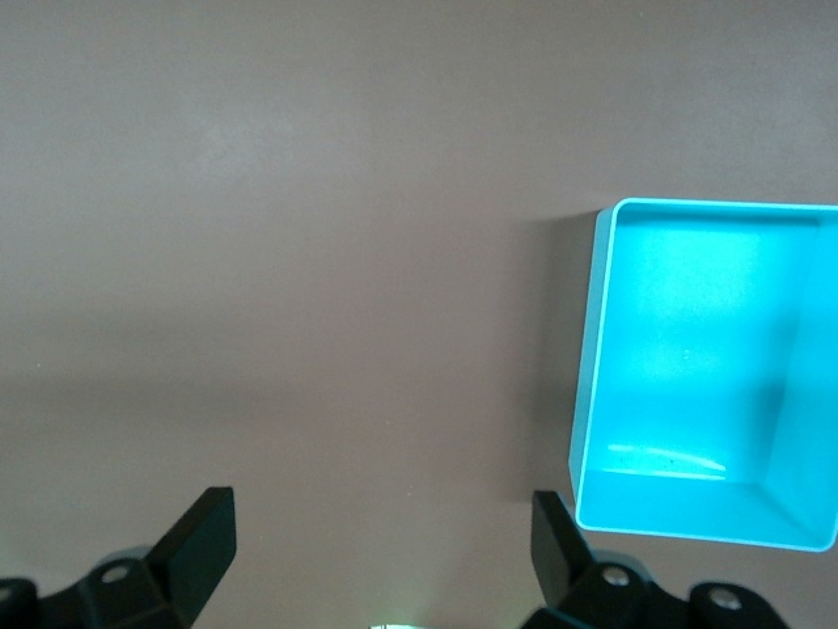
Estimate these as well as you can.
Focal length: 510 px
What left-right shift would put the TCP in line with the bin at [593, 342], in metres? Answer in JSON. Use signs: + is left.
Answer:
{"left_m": -0.177}
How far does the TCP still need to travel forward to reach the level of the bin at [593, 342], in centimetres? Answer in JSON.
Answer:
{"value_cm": 31.6}
